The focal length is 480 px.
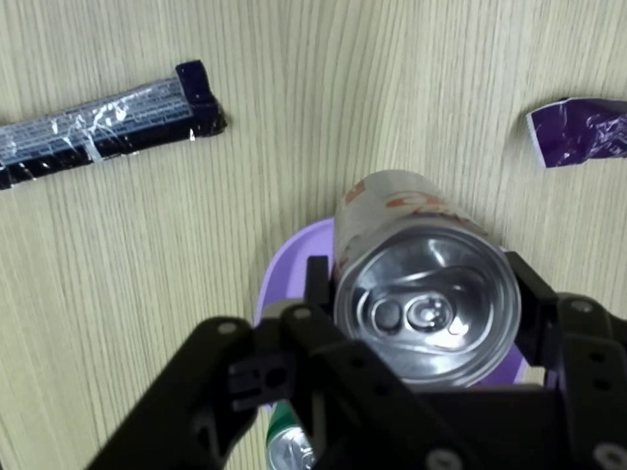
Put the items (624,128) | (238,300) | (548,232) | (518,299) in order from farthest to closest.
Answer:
(238,300) → (548,232) → (624,128) → (518,299)

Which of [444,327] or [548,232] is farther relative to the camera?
[548,232]

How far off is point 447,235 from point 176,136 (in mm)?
208

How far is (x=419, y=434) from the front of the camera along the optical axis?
0.073 m

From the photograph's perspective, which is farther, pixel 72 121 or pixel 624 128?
pixel 72 121

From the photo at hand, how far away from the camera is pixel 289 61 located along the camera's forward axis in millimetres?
288

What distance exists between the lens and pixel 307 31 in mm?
281

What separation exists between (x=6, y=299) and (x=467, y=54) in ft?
1.211

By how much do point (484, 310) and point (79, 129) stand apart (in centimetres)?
26.1

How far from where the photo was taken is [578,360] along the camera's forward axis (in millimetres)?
91

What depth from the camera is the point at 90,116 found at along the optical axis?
28.9 cm

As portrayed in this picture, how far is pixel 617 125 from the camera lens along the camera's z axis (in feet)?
0.841

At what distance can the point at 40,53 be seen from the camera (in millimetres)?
297

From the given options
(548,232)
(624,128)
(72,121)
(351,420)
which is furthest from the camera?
(548,232)

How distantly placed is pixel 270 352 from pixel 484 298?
6.7 cm

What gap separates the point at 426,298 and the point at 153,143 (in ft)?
0.714

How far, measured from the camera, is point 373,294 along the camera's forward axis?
14.2 centimetres

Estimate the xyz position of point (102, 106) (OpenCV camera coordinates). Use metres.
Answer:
(-0.126, -0.077, 0.287)

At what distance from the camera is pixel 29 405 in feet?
1.326

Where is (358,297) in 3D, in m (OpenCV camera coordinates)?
(0.014, 0.019, 0.142)

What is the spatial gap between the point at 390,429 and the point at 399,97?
9.79 inches

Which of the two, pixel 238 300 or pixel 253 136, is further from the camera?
pixel 238 300

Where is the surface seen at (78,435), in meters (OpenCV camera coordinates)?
(-0.200, 0.170, 0.413)
